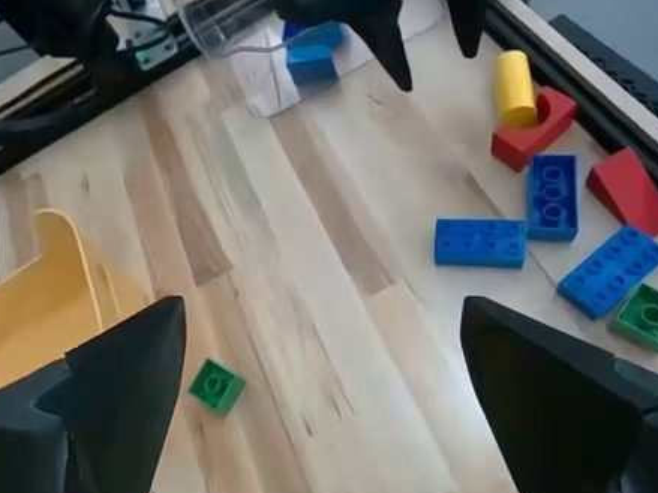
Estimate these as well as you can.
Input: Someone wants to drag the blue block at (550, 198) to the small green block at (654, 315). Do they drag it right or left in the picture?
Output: right
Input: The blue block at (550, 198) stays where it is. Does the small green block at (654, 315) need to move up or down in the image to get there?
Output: up
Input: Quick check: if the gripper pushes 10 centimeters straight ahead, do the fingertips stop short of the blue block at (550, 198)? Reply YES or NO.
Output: YES
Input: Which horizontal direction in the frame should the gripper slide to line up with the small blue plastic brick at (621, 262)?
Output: right
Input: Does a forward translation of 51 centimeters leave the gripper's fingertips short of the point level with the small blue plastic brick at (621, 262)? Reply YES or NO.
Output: NO
